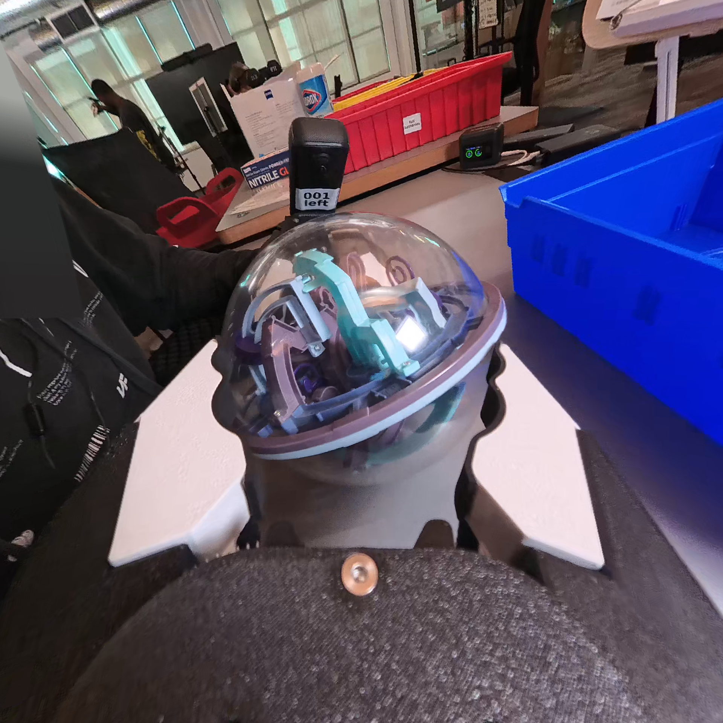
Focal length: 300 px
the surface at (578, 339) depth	9.6 inches
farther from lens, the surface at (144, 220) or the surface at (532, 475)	The surface at (144, 220)
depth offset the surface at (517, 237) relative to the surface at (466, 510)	7.3 inches
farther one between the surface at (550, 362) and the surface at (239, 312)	The surface at (550, 362)
